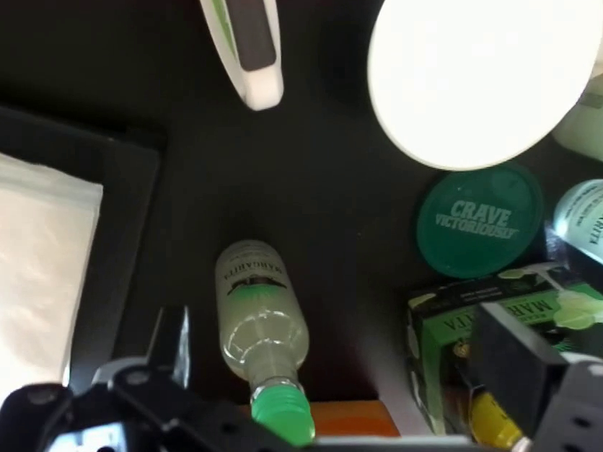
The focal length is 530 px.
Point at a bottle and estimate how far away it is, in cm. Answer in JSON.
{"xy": [261, 307], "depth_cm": 27.7}
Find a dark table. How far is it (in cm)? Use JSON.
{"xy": [345, 213], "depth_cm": 35.8}
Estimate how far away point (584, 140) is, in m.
0.309
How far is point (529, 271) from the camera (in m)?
0.371
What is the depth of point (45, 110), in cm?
31.8
